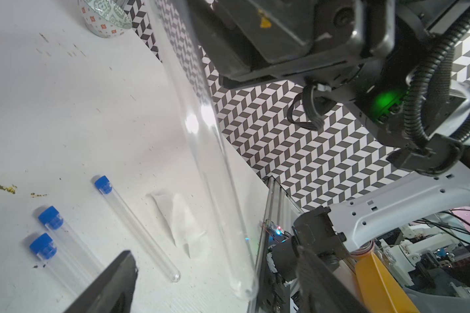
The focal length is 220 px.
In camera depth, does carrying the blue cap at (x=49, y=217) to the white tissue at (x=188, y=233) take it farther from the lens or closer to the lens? farther
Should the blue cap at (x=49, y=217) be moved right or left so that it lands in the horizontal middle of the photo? right
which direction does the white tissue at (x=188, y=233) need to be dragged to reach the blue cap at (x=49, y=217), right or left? left
